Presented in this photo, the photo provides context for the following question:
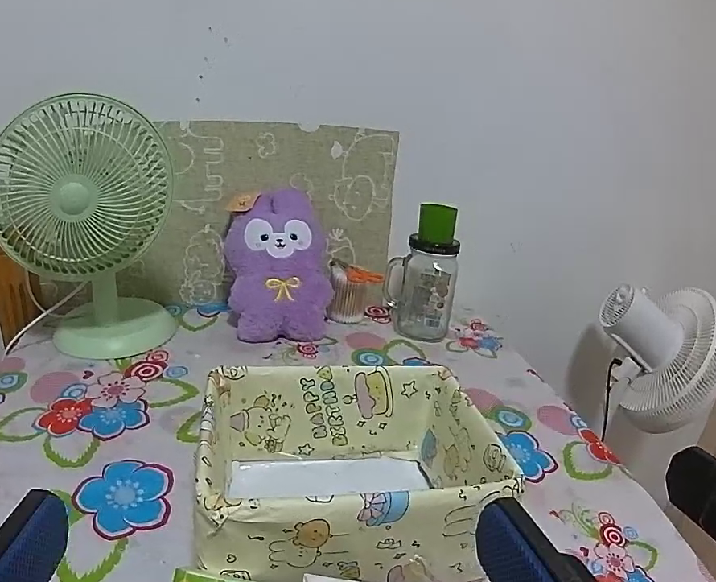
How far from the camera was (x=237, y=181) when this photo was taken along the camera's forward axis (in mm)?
713

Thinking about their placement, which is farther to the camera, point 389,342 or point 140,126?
point 389,342

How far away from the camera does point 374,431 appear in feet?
1.334

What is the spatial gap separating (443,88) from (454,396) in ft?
1.796

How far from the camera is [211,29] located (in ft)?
2.057

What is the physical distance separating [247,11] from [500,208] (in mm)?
515

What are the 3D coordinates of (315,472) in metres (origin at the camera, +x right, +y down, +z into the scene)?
(-0.033, 0.150, 0.392)

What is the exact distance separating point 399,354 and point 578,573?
0.580m

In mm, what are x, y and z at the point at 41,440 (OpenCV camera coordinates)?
(-299, 138, 385)

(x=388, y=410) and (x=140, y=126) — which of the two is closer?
(x=388, y=410)

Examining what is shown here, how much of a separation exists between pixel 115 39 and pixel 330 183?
1.293 ft

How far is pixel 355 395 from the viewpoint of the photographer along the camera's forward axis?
15.56 inches

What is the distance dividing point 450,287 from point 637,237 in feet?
1.751

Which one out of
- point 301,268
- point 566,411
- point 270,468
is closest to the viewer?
point 270,468

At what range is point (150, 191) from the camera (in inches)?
19.54

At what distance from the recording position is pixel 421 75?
0.726 meters

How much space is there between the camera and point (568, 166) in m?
0.835

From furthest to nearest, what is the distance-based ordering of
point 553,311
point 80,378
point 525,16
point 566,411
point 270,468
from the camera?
point 553,311 > point 525,16 > point 566,411 > point 80,378 > point 270,468

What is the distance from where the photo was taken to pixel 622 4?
0.754m

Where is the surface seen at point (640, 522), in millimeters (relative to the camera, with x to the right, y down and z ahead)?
(277, 201, 373)

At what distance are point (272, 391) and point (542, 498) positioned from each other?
0.263 meters

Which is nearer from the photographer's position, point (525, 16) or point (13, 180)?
point (13, 180)

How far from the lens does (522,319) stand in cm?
91.3
